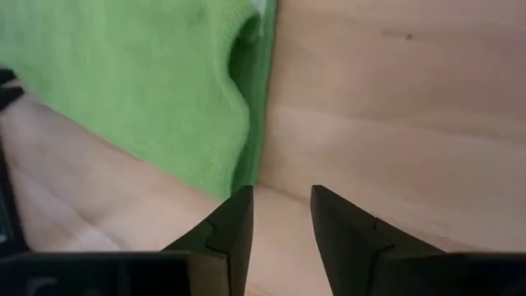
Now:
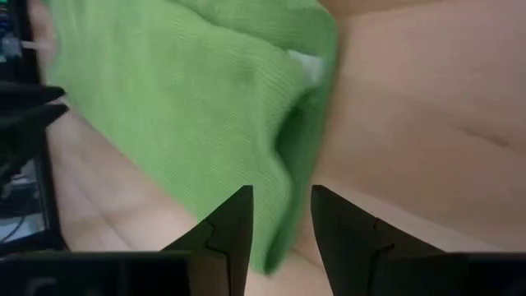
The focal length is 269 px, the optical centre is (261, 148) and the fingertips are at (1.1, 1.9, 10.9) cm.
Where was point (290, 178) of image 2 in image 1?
[247, 106]
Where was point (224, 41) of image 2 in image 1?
out of view
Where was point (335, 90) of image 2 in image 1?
[279, 21]
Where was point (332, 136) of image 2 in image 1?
[281, 66]
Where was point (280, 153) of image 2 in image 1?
[234, 80]
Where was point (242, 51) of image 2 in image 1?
out of view
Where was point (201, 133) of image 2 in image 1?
[165, 90]
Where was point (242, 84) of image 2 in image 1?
[196, 25]
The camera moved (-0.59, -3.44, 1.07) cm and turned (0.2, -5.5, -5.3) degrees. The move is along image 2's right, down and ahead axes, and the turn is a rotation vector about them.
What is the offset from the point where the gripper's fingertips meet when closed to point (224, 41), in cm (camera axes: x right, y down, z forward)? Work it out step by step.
In image 1: out of view, so can't triangulate
Depth by eye ≈ 15.1 cm
Right of the camera = (x − centre x) × depth ÷ focal length = (224 − 261) × 15.1 ÷ 269 = -2.1 cm
Down from the camera = (y − centre y) × depth ÷ focal length = (41 − 148) × 15.1 ÷ 269 = -6.0 cm
Offset = (right, down, depth) − fingertips = (-2.1, -6.0, 15.1) − (1.1, 1.9, 10.9) = (-3.2, -7.9, 4.2) cm
If I closed now, would that point be between the fingertips? no
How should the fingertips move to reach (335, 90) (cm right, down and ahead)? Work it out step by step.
In image 1: (279, 21)
Lens distortion: small
Corrected for the turn = (279, 21) rotated by (-0.2, 5.5, 5.3) degrees = (317, 24)
Disparity in y = 24 − 90 = -66 px
Pixels from centre = 24 − 148 = -124 px
Depth = (focal length × move down − pixels from centre × move ahead) ÷ disparity = (269 × (-3.44) − (-124) × 1.07) ÷ (-66) = (-925.36 − (-132.68)) ÷ (-66) = -792.68 ÷ (-66) = 12.0 cm
Right of the camera = (x − centre x) × depth ÷ focal length = (335 − 261) × 12.0 ÷ 269 = 3.3 cm
Down from the camera = (y − centre y) × depth ÷ focal length = (90 − 148) × 12.0 ÷ 269 = -2.6 cm
Offset = (right, down, depth) − fingertips = (3.3, -2.6, 12.0) − (1.1, 1.9, 10.9) = (2.2, -4.5, 1.1) cm
If I closed now, would that point be between the fingertips? no
